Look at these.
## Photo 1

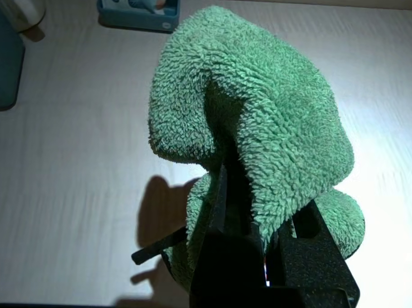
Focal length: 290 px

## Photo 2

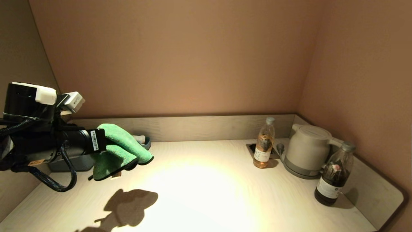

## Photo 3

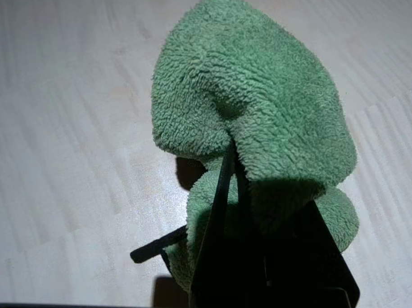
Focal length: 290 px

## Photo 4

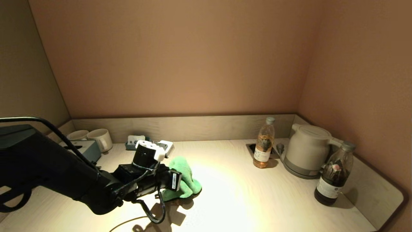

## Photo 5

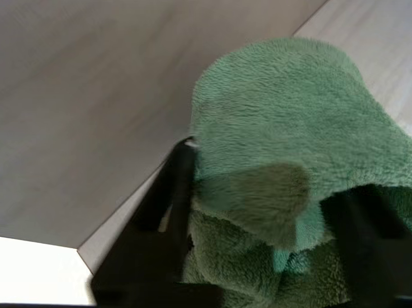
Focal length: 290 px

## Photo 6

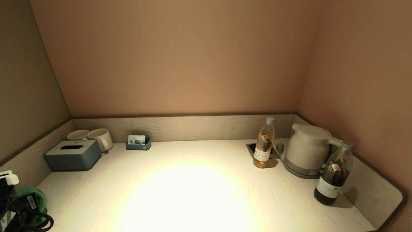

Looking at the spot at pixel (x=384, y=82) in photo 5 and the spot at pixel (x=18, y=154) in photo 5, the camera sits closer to the spot at pixel (x=18, y=154) in photo 5.
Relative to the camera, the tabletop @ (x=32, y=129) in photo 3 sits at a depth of 24.2 centimetres.
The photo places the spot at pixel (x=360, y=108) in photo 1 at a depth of 44.6 centimetres.
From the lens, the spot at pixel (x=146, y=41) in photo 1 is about 46.1 centimetres away.
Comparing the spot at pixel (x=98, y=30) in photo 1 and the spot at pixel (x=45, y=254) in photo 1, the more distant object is the spot at pixel (x=98, y=30) in photo 1.
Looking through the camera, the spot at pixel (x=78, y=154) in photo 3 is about 23.3 centimetres away.
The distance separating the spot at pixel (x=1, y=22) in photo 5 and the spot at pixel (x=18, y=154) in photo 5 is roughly 5.4 centimetres.
